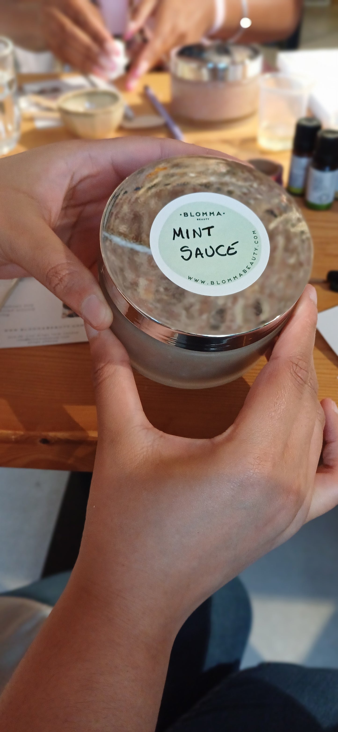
1. If I'm looking through this camera, how far away is the pink jar with silver lid at (216, 81)?
a. 62.5 centimetres
b. 29.2 centimetres
a
2. please estimate depth for the clear plastic cup at (281, 109)
a. 40.7 centimetres
b. 63.3 centimetres
c. 26.2 centimetres
d. 98.4 centimetres
b
3. Report the depth value at the silver metallic lid at (216, 62).
a. 177.0 centimetres
b. 60.9 centimetres
c. 86.9 centimetres
d. 124.0 centimetres
b
4. How far from the camera would you say the small white ceramic bowl at (92, 112) is?
a. 60.4 centimetres
b. 21.0 centimetres
c. 35.7 centimetres
a
5. Out of the spot at (236, 208) and the spot at (277, 133), which is closer in?
a. the spot at (277, 133)
b. the spot at (236, 208)
b
6. Which is the more faraway one, the spot at (4, 242) or the spot at (30, 113)?
a. the spot at (4, 242)
b. the spot at (30, 113)
b
7. In this photo, does the purple pencil at (164, 114) lie less than 100 centimetres from the point the shot was taken from?
a. No
b. Yes
b
